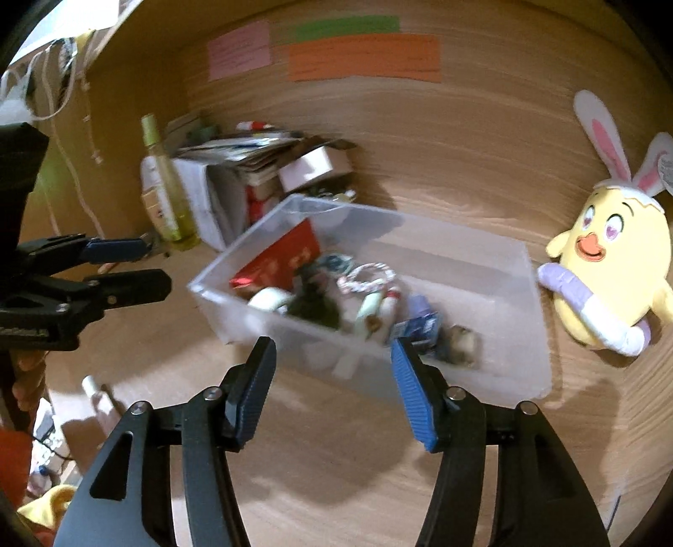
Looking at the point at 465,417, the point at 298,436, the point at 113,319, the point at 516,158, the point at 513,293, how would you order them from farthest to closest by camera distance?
1. the point at 113,319
2. the point at 516,158
3. the point at 513,293
4. the point at 298,436
5. the point at 465,417

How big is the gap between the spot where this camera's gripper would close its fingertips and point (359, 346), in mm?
17

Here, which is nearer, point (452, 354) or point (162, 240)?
point (452, 354)

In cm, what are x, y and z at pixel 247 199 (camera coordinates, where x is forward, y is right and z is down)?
(33.1, -11.6, -10.9)

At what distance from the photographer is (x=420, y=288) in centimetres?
27.2

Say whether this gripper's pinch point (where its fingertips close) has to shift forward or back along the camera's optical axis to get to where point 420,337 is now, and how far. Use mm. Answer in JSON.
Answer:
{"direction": "forward", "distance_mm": 57}

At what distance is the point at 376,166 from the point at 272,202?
0.499 ft

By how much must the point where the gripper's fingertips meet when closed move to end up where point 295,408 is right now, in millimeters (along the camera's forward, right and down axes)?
(55, -30, 65)

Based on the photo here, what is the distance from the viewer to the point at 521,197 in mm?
255

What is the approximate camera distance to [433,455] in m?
0.146

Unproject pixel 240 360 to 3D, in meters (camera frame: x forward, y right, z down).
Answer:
(0.218, -0.083, 0.075)

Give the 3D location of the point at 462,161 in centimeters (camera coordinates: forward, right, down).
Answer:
(27.1, 16.4, -14.6)

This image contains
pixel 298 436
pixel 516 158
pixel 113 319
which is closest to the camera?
pixel 298 436

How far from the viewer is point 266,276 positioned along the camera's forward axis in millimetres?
219

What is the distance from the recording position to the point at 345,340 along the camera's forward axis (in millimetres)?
143

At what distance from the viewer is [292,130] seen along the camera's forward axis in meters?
0.349

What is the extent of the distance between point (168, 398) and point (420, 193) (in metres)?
0.381

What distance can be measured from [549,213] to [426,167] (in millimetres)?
181

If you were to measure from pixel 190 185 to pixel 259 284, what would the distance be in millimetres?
201

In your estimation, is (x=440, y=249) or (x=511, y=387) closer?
(x=511, y=387)

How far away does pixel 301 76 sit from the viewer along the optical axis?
0.285 metres

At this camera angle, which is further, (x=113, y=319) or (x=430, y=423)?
(x=113, y=319)

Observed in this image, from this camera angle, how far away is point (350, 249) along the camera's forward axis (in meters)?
0.301

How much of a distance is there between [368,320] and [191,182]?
27.9 cm

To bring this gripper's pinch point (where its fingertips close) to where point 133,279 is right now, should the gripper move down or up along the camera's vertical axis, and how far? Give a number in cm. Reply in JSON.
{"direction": "up", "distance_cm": 3.6}

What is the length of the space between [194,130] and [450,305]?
504 mm

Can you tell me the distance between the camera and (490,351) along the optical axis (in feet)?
0.671
